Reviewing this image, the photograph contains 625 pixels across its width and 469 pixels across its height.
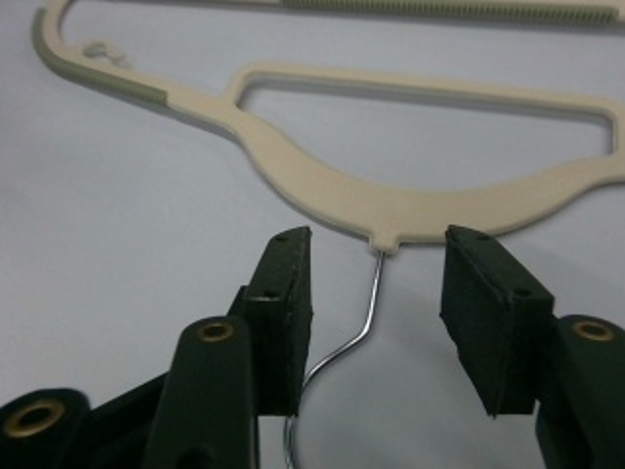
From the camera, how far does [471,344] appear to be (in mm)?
83

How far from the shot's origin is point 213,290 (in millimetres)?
141

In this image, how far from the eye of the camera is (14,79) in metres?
0.21

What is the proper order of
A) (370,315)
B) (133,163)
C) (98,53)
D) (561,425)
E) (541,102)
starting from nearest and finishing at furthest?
(561,425)
(370,315)
(541,102)
(133,163)
(98,53)

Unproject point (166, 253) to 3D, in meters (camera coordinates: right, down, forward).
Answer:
(-0.050, 0.006, 0.151)

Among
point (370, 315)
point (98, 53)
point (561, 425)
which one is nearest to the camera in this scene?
point (561, 425)

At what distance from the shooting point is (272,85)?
184 millimetres

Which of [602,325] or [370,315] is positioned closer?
[602,325]

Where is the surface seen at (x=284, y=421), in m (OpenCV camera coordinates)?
(-0.007, 0.051, 0.117)

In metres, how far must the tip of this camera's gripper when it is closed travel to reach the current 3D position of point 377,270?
0.02

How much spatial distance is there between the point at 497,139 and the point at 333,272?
0.08 metres

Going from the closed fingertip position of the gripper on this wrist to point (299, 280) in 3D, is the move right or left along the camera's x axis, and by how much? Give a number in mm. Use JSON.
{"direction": "left", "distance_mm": 19}

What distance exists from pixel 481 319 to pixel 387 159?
0.293 ft

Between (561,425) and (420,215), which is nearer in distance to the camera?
(561,425)

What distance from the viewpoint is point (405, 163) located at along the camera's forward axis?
0.15 m

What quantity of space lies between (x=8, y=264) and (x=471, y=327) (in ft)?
0.52

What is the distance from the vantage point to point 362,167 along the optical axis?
6.11 inches

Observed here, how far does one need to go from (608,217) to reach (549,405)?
9.2cm

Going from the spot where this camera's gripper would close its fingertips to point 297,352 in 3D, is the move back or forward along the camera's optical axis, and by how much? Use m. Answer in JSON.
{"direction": "back", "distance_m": 0.032}

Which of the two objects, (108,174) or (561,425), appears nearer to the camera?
(561,425)

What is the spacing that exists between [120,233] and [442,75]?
140 mm

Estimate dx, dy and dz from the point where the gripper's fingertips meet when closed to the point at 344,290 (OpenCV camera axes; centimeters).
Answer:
(-0.7, 1.1, 2.1)

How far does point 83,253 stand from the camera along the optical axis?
0.16 m

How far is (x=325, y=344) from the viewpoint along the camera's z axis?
125 mm

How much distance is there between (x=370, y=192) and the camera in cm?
14.6

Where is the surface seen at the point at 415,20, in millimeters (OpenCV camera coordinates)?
(47, -98, 191)

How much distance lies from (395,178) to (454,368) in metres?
0.07
